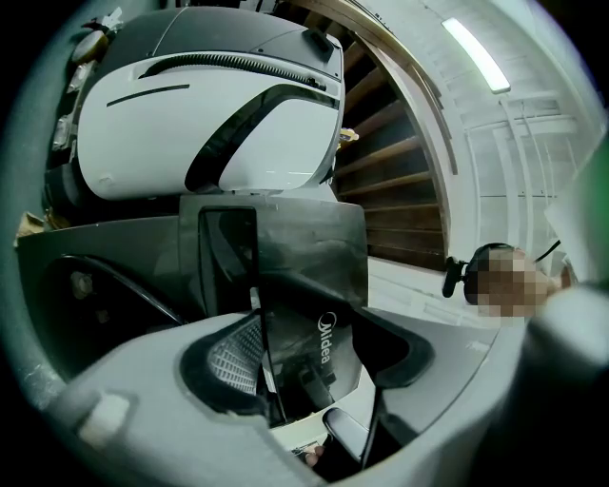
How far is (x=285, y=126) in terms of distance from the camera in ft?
1.098

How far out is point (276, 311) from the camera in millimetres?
77

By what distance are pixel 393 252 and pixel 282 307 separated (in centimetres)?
209.8

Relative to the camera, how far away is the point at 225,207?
0.240 ft

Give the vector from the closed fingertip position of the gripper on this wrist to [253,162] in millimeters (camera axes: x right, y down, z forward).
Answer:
(-156, -272, 252)

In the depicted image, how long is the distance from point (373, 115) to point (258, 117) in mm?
1080

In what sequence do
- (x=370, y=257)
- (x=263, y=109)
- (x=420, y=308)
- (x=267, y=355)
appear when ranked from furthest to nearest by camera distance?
1. (x=370, y=257)
2. (x=420, y=308)
3. (x=263, y=109)
4. (x=267, y=355)

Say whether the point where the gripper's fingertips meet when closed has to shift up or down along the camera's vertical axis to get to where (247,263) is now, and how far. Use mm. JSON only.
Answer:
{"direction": "up", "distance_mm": 39}

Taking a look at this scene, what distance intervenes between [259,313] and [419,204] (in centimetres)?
145.7

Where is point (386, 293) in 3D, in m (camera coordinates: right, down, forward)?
(1.234, 0.825, 1.961)

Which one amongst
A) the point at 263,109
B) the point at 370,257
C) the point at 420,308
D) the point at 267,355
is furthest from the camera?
the point at 370,257

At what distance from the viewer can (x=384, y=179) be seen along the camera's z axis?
1194mm

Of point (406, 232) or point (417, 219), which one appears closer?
point (417, 219)

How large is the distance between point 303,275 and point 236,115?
0.409 m

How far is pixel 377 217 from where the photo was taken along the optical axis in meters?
1.658

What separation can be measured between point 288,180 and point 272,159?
4.33 inches

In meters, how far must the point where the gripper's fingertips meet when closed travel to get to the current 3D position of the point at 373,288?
2.488

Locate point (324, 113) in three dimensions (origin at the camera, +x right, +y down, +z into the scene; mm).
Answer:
(54, -382, 350)

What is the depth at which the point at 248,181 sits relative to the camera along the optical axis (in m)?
0.426

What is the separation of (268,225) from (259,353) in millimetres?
77

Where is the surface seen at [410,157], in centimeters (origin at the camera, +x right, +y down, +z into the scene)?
(85.7, -67.9, 93.2)

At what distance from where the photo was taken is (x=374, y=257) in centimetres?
207.5

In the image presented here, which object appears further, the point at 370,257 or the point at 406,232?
the point at 370,257

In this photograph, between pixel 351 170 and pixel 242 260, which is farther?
pixel 351 170

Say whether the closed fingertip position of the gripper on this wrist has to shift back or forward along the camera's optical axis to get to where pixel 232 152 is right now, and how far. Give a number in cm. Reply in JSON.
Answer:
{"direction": "forward", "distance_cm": 20.9}

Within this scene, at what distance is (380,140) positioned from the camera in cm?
100.6

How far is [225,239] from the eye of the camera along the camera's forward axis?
0.076 meters
